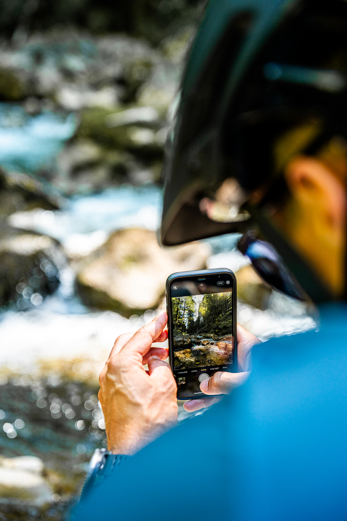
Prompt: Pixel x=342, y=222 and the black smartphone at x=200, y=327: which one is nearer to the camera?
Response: pixel x=342, y=222

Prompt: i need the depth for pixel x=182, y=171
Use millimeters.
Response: approximately 783 millimeters

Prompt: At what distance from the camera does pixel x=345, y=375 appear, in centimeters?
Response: approximately 40.5 centimeters

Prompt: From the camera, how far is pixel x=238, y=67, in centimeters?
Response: approximately 66.8 centimeters

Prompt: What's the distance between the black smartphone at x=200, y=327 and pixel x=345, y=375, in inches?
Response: approximately 8.1 inches

